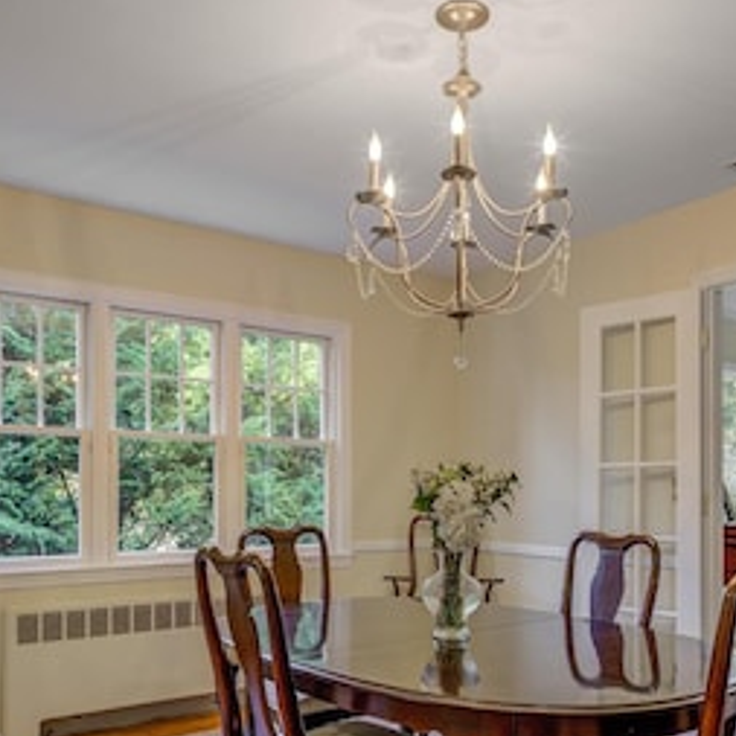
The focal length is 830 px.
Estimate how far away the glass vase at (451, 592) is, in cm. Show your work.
Opposite edges: (452, 553), (452, 644)
Physical size ≈ 25.2 cm
Size in the image = 644 - 553 = 91 px
Depth = focal length * physical size / size in the image = 830 * 25.2 / 91 = 229.8 cm
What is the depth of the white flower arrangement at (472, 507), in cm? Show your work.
Opposite edges: (411, 505), (514, 504)
Physical size ≈ 27.2 cm
Size in the image = sqrt((514 - 411)^2 + (505 - 504)^2) = 103 px
Depth = focal length * physical size / size in the image = 830 * 27.2 / 103 = 219.2 cm
